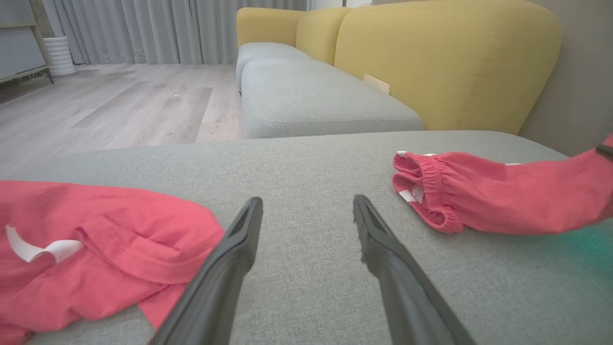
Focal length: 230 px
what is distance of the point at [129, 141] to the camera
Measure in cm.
Roughly 117.8 cm
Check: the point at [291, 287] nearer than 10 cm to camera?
Nope
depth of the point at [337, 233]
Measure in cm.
Roughly 23.8 cm
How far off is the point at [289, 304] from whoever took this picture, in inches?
Roughly 7.1 in
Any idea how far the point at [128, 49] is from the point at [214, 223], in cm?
Roughly 390.4 cm
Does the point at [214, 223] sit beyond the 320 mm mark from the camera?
Nope
